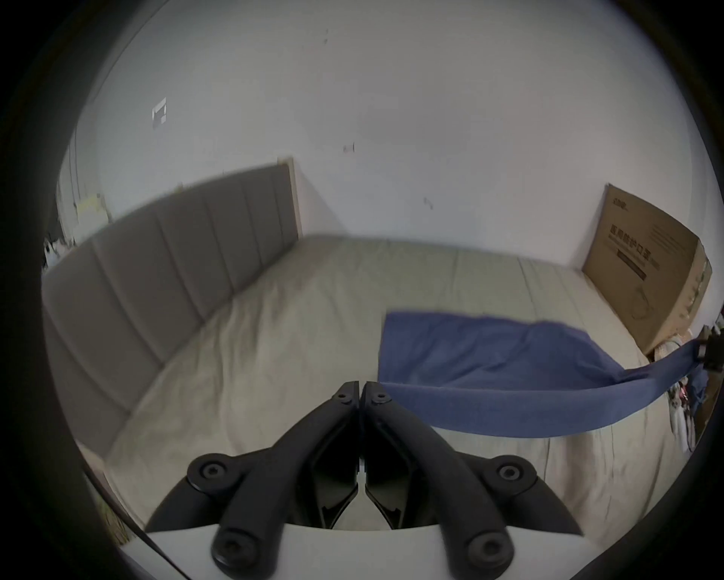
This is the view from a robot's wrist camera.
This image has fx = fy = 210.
Comparing pixel (416, 162) and pixel (203, 220), the smaller distance from the camera belongs to pixel (203, 220).
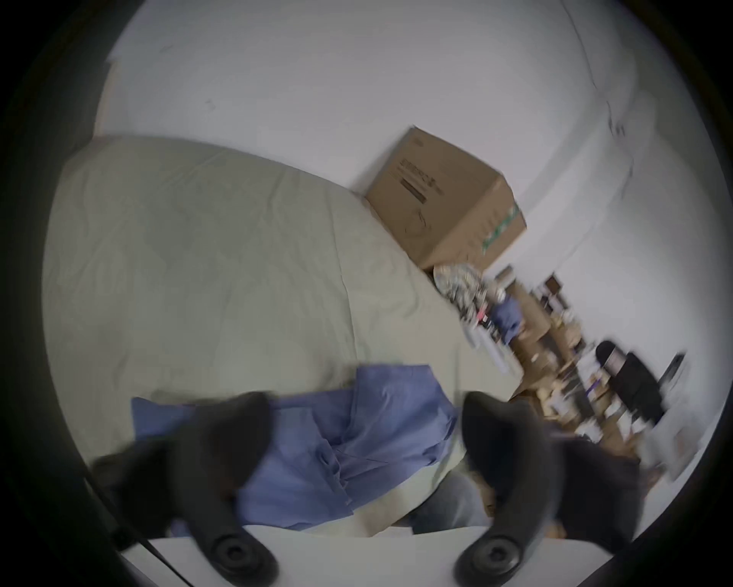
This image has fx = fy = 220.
Comparing pixel (369, 222) and pixel (296, 342), the smaller distance from the camera belongs to pixel (296, 342).
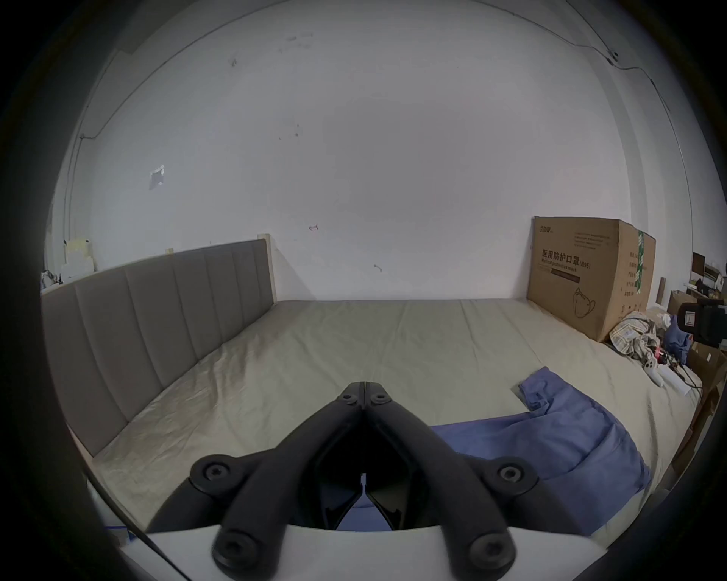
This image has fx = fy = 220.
Comparing pixel (275, 294) and pixel (218, 274), the smaller distance from the camera belongs to pixel (218, 274).
